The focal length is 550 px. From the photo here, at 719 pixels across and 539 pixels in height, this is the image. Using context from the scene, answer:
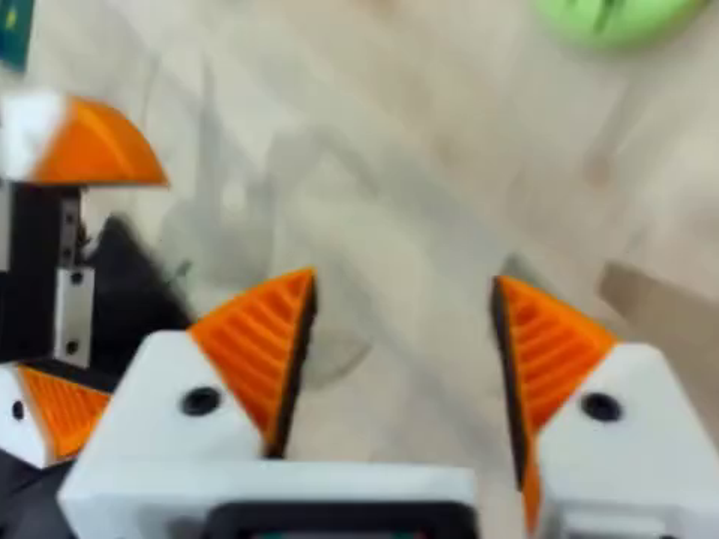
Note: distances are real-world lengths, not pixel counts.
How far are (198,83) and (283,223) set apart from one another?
0.495 feet

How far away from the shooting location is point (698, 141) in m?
0.250

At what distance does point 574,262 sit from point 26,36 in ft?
2.176

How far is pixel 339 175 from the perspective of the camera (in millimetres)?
380

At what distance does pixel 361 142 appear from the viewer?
366 millimetres

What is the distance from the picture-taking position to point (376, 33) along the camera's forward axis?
13.84 inches

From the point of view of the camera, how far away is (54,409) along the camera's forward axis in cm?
26.8

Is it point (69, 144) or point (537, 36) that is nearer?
point (69, 144)

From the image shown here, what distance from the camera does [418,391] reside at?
354 millimetres

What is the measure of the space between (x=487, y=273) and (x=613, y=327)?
7.5 cm

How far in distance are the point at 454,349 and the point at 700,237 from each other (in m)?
0.148

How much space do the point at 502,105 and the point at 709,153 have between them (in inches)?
4.23

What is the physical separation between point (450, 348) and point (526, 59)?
0.174 m

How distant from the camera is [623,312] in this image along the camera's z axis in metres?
0.277

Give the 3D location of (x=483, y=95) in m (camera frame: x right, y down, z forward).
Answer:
(0.071, -0.101, 0.312)

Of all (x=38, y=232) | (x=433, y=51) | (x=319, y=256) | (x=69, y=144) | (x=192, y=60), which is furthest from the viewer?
(x=192, y=60)

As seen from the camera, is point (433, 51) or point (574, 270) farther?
point (433, 51)

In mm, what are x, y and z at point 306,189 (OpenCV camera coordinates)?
(-38, -58, 400)

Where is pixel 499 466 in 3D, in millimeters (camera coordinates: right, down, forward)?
(84, 117, 325)

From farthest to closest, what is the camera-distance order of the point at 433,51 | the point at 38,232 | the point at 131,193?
the point at 131,193 > the point at 433,51 > the point at 38,232

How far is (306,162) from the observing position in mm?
397

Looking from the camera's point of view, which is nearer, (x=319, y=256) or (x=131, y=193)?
(x=319, y=256)

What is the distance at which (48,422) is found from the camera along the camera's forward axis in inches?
10.52
